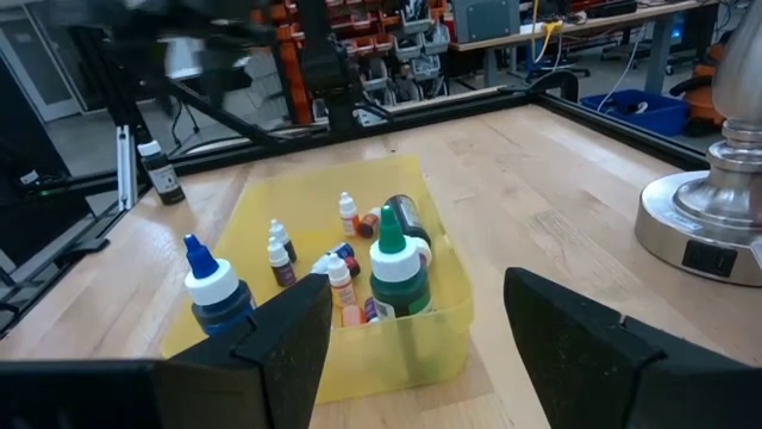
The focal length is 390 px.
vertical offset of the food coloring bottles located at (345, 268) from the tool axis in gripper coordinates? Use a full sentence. The up/down offset of the food coloring bottles located at (345, 268) from the tool axis, in the gripper's own frame, is 8.6 cm down.
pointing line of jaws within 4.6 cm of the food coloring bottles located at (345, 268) no
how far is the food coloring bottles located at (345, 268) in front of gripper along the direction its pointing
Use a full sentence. Along the gripper's pointing direction, the food coloring bottles located at (345, 268) lies ahead of the fingertips by 16.9 cm.
